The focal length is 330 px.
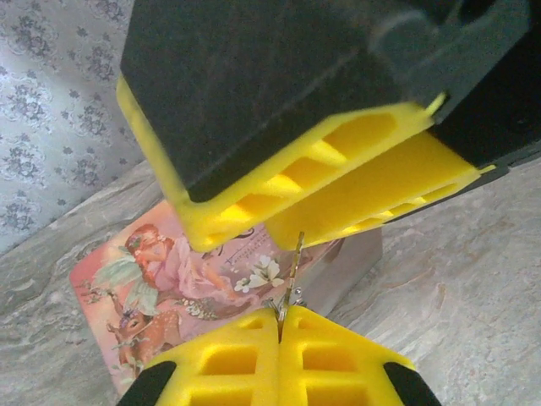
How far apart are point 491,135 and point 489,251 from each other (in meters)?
0.275

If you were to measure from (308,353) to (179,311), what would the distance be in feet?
0.640

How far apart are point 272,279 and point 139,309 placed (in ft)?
0.347

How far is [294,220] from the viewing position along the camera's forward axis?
0.110 metres

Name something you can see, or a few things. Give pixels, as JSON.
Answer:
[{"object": "key", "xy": [292, 271]}]

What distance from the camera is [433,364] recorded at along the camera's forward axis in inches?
9.90

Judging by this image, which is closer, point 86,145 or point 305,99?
point 305,99

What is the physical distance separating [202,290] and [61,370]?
8.20 inches

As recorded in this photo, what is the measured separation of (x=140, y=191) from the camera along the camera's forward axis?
52.4 cm

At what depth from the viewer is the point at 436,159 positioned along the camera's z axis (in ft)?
0.280

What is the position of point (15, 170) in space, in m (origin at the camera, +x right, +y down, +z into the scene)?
(-0.379, -0.048, 0.480)

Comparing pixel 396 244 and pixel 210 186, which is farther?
pixel 396 244

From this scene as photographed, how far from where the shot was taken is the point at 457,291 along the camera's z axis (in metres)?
0.285

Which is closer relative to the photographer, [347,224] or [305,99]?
[305,99]

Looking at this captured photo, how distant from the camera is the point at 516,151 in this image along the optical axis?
7.6 cm

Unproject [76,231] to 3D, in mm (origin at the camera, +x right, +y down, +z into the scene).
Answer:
(-297, 42, 493)

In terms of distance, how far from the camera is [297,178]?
53 millimetres

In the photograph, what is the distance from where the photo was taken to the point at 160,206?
335 mm
